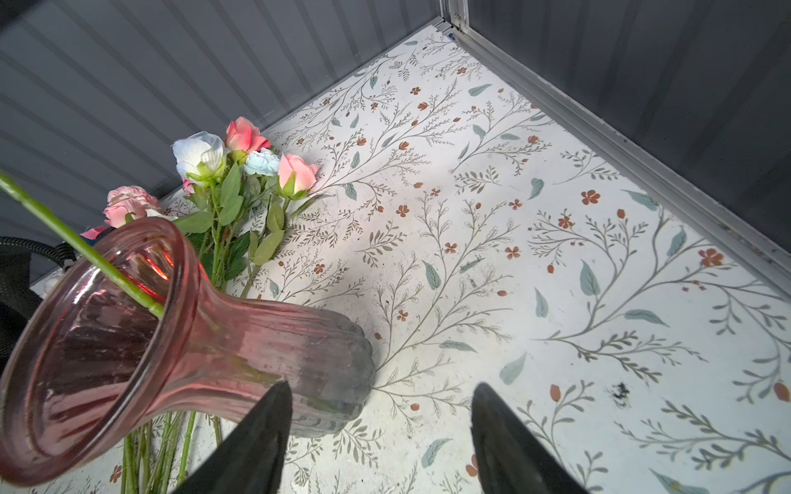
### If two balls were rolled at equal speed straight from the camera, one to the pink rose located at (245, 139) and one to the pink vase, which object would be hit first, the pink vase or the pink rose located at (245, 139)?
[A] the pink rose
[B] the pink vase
[B]

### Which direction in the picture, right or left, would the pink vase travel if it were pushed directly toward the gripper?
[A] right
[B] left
[A]

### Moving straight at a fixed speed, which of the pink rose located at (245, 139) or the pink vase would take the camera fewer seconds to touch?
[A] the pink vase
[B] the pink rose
[A]

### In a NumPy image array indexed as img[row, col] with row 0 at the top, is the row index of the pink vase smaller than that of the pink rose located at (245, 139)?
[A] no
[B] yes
[A]

